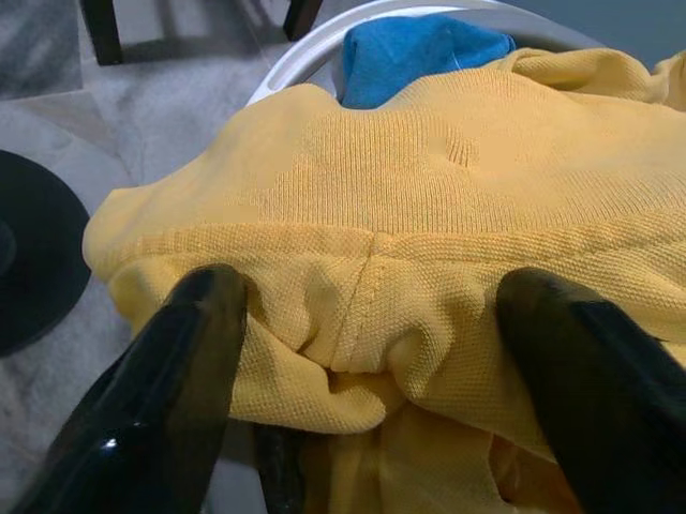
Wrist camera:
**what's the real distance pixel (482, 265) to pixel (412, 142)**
0.045 metres

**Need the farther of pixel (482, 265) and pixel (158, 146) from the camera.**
pixel (158, 146)

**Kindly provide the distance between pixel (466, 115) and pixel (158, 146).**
0.671 metres

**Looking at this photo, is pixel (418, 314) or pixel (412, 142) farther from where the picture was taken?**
pixel (412, 142)

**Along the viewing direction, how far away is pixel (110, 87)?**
0.693 metres

